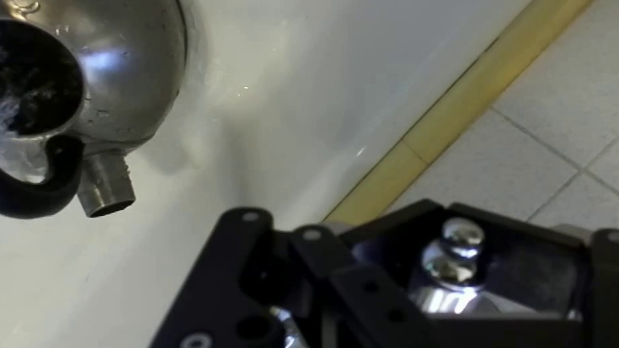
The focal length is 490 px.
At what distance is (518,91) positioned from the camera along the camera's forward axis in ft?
1.026

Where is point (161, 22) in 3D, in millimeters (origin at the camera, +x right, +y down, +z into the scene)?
(-103, -107, 347)

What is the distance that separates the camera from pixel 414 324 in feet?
0.273

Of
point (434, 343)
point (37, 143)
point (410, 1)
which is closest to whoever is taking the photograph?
point (434, 343)

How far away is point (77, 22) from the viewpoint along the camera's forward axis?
30.3 cm

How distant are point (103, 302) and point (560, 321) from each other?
0.526m

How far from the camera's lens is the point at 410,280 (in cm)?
9.7

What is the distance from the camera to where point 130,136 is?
358 mm

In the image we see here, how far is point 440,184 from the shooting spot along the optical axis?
15.3 cm

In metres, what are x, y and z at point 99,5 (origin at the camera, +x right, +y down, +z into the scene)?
(-0.131, -0.106, 0.312)

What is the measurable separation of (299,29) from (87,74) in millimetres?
198

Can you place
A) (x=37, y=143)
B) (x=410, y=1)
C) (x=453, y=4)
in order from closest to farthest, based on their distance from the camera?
(x=37, y=143), (x=453, y=4), (x=410, y=1)

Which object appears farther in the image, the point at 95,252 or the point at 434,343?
the point at 95,252

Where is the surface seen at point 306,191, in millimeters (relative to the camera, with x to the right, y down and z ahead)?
(-2, 13, 374)

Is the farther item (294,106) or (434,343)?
(294,106)

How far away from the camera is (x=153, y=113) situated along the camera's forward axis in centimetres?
36.0

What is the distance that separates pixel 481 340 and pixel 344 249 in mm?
38

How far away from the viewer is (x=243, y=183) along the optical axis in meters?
0.491

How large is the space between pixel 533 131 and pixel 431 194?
173 mm

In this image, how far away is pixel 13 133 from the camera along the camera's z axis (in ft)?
1.044

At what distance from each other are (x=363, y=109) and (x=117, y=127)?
0.582ft

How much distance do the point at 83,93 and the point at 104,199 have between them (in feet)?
0.243

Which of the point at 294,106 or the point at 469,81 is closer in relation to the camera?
the point at 469,81
